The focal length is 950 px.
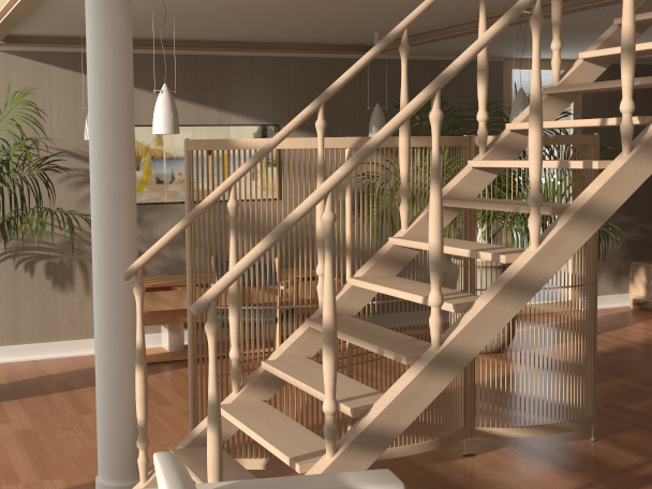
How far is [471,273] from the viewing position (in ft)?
16.2

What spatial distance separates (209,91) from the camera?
768 centimetres

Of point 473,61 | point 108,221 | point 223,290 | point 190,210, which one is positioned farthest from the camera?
point 473,61

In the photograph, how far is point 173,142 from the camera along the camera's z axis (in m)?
7.57

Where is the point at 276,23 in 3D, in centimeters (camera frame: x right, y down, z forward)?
(-35, -155, 663)

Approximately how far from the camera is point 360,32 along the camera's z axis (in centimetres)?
732

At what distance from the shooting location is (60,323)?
24.0 ft

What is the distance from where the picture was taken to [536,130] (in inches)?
139

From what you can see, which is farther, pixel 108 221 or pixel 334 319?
pixel 108 221

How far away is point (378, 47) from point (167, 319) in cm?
349

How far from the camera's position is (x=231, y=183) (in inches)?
158

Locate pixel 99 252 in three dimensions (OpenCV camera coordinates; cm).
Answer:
(-99, 4, 408)

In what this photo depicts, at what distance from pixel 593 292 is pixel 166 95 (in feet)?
8.11

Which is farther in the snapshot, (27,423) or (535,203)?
(27,423)

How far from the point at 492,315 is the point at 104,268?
65.8 inches

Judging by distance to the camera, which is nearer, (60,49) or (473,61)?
(60,49)

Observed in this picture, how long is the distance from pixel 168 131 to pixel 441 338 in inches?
79.3

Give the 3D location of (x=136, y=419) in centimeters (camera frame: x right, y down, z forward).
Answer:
(-84, 78, 420)

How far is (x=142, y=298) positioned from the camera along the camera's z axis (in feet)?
12.8

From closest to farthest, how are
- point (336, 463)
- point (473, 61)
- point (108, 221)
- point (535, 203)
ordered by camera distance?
point (336, 463), point (535, 203), point (108, 221), point (473, 61)

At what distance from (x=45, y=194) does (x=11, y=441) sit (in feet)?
8.28

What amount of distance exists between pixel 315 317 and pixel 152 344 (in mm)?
3709

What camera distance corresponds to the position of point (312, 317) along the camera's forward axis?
14.0 ft
